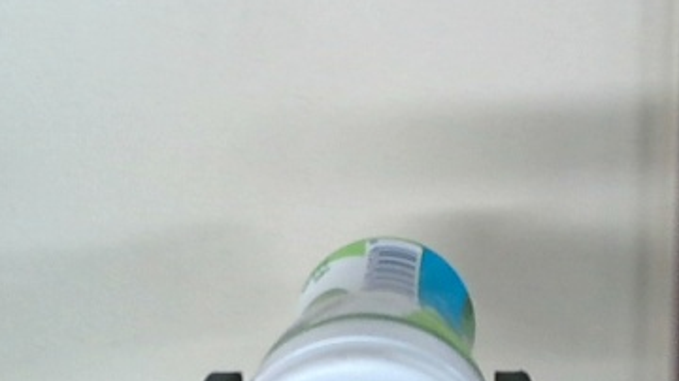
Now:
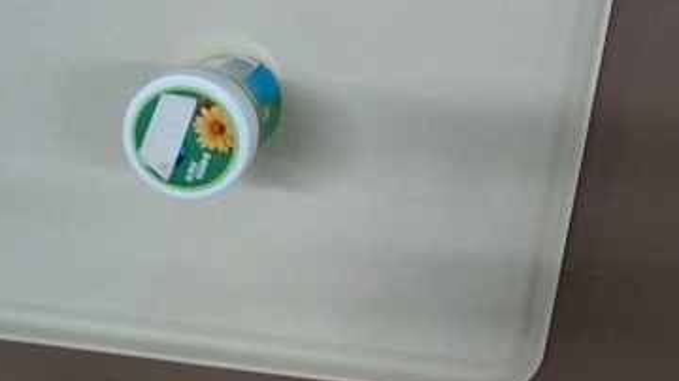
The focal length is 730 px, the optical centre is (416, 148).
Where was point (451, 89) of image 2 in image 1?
[499, 148]
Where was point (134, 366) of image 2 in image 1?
out of view
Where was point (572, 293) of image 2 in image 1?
out of view
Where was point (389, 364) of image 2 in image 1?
out of view
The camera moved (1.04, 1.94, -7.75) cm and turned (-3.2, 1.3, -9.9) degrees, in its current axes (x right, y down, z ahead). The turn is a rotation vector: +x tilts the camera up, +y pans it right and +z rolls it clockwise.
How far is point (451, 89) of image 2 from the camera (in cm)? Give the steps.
Match in image 1: (499, 148)
Lens distortion: small
Without the rotation = (499, 148) rotated by (3.2, -1.3, 9.9) degrees = (485, 120)
Shift in x = 485 - 451 = 34 px
Pixels from centre = 485 - 416 = 69 px
Depth = (focal length * move right - pixels from centre * move ahead) / shift = (730 * 1.04 - 69 * (-7.75)) / 34 = (759.2 - (-534.75)) / 34 = 1293.95 / 34 = 38.1 cm
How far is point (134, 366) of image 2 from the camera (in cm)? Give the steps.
Match in image 1: out of view, so can't triangulate
Estimated depth ~ 42.8 cm
